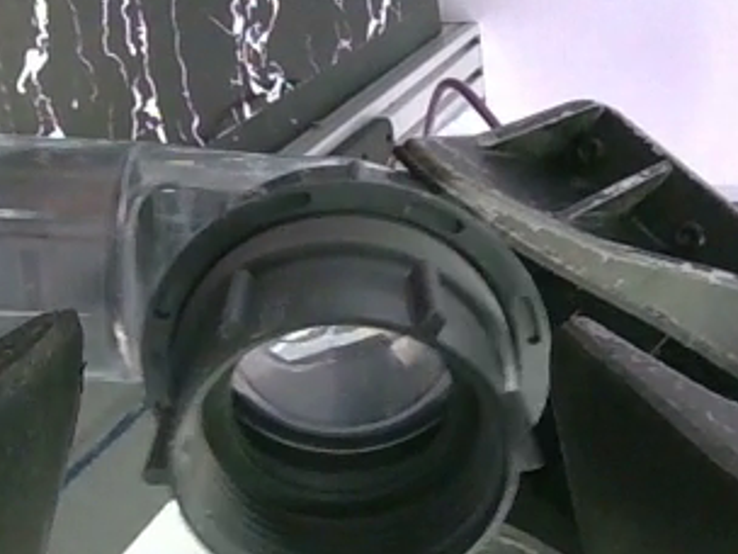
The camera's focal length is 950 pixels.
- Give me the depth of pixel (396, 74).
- 715 millimeters
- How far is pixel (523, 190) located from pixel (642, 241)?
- 41 millimeters
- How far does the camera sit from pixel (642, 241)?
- 217 millimeters
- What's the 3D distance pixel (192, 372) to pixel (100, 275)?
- 54 millimeters
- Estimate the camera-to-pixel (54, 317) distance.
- 130 millimeters
